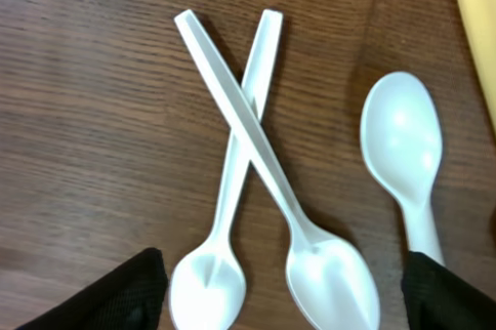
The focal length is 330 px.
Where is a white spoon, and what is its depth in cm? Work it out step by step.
Position in the image: (401, 129)
Edges: (368, 169), (438, 168)
Span in the image = √((438 − 368)² + (169 − 168)²) = 70 px
Actual span ≈ 3.0 cm
Depth = focal length × actual span / span in the image = 330 × 3.0 / 70 = 14.1 cm
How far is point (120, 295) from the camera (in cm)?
7.0
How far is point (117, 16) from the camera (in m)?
0.13
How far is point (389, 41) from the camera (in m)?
0.14
